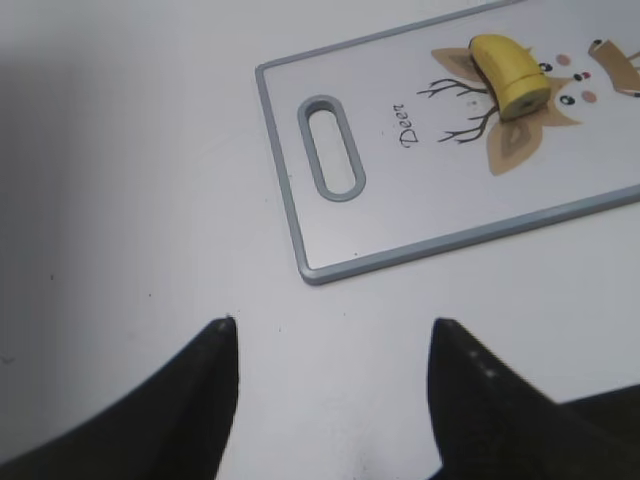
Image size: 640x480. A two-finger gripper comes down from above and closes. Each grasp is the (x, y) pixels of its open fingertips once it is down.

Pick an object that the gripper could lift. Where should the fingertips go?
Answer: [[455, 80], [559, 76]]

